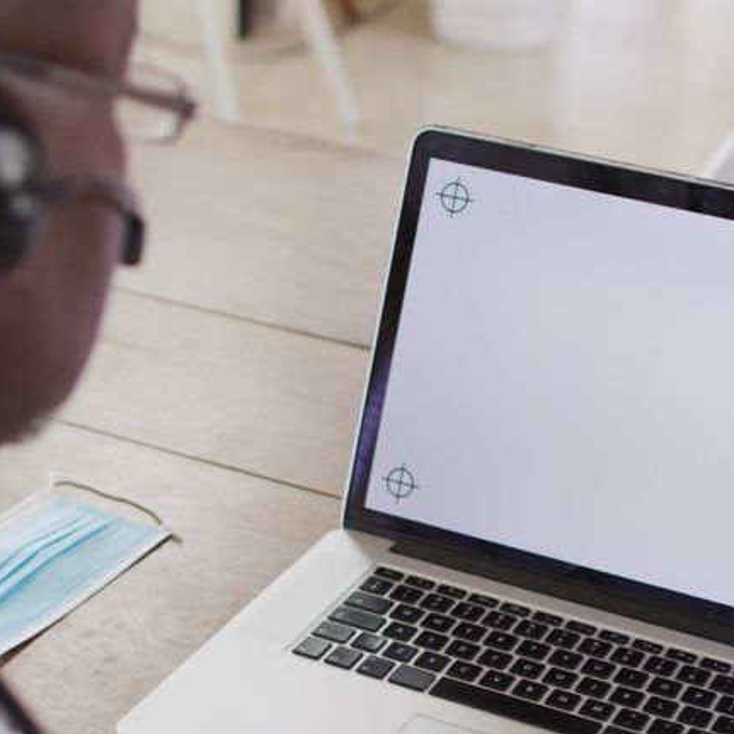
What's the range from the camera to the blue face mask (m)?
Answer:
1.38 meters
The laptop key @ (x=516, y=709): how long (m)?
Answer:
0.08 meters
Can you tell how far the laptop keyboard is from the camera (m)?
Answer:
1.30 meters
